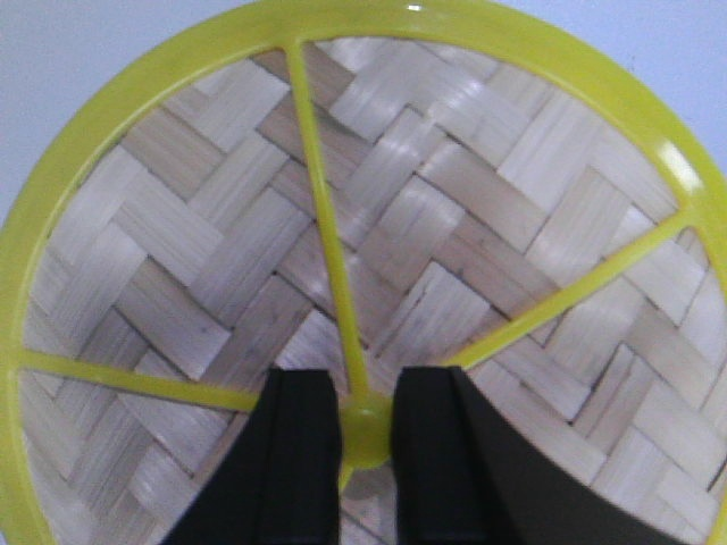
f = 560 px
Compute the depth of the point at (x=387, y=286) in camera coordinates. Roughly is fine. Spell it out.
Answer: Five inches
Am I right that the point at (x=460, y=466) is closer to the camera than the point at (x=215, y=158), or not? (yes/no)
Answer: Yes
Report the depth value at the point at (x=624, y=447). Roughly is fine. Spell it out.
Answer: Five inches
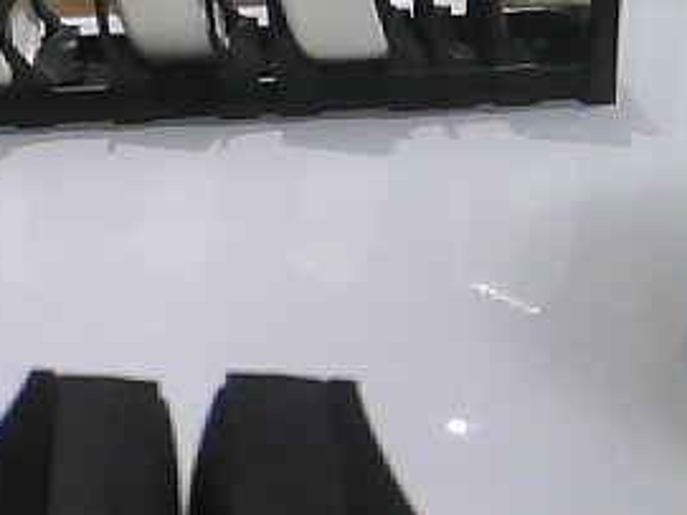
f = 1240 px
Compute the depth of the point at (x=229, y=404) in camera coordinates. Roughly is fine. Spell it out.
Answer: Four inches
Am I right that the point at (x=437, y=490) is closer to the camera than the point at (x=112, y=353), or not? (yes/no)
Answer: Yes
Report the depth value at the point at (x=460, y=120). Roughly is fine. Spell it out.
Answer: Twenty-seven inches
